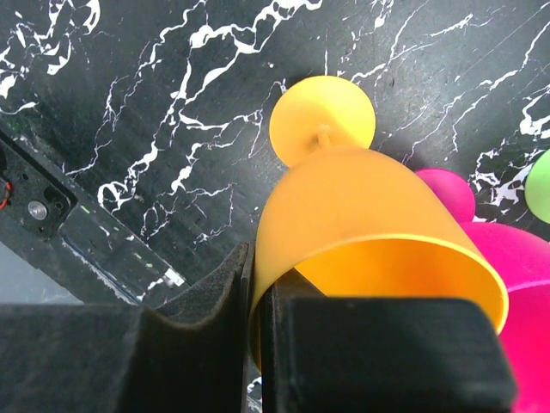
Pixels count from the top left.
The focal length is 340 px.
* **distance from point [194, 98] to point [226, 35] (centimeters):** 5.4
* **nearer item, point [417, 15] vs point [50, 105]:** point [417, 15]
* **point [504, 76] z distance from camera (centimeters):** 23.5
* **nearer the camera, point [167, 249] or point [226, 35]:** point [226, 35]
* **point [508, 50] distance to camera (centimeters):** 22.9
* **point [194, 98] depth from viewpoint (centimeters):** 27.3
